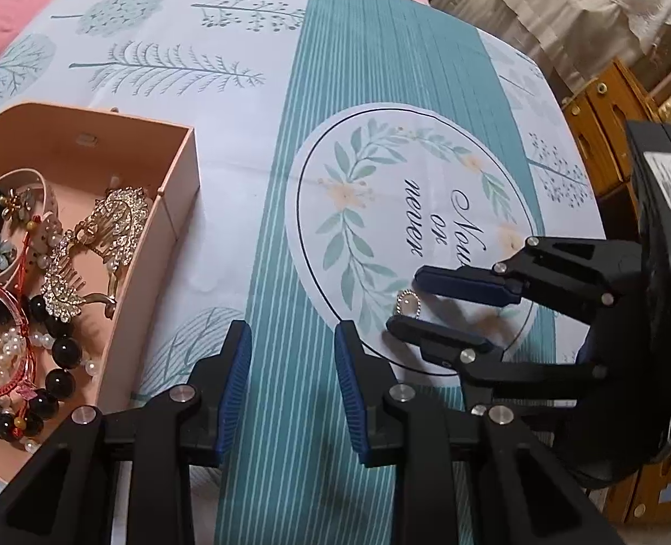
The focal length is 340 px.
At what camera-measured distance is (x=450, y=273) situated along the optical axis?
6.90 inches

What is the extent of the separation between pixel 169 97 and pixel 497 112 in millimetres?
299

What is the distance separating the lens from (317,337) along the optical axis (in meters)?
0.17

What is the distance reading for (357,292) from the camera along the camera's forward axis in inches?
7.23

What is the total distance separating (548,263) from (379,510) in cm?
16.2

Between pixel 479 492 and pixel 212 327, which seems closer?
pixel 479 492

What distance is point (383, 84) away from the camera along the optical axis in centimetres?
24.2

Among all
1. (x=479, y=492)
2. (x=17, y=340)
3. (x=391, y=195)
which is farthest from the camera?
(x=391, y=195)

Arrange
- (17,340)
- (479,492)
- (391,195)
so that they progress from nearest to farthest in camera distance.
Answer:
(479,492)
(17,340)
(391,195)

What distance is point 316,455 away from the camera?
153mm

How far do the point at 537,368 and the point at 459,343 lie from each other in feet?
0.13

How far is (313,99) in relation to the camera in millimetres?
215

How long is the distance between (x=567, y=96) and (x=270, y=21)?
1112 mm

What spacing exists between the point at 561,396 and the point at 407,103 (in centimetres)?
23.2

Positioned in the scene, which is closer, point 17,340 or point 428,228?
point 17,340

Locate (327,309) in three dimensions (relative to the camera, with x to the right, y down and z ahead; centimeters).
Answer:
(-0.4, 1.9, 17.6)

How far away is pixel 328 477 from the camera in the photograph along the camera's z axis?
15.1cm

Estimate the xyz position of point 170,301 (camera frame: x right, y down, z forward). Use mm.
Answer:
(-81, 16, 152)

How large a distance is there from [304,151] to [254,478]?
188mm

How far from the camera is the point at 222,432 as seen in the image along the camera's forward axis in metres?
0.07

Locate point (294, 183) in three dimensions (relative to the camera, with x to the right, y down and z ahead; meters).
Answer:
(-0.023, -0.052, 0.191)

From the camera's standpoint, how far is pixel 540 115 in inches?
12.58

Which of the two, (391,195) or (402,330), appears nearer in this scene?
(402,330)
